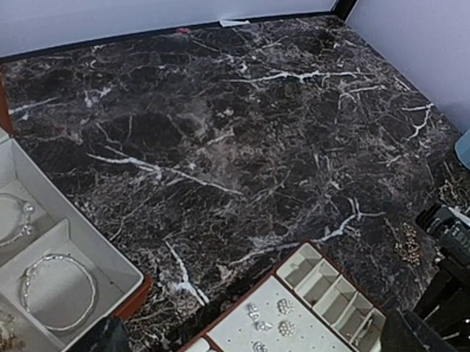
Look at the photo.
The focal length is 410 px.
### For a person standing where the camera is and facing the same way, which hand, right or left, is farther from the jewelry near 25,228?
right

### Would pushing the jewelry near 25,228 toward the gripper mean moving it rightward in the camera's view?
yes

